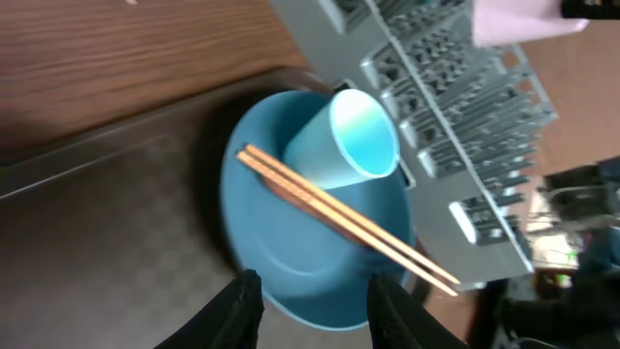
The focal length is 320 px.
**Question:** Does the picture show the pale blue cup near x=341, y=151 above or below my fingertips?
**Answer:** above

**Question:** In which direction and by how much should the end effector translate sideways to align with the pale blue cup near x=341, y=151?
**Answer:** 2.2 centimetres right

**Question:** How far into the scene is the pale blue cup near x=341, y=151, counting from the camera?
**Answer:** roughly 23.2 centimetres

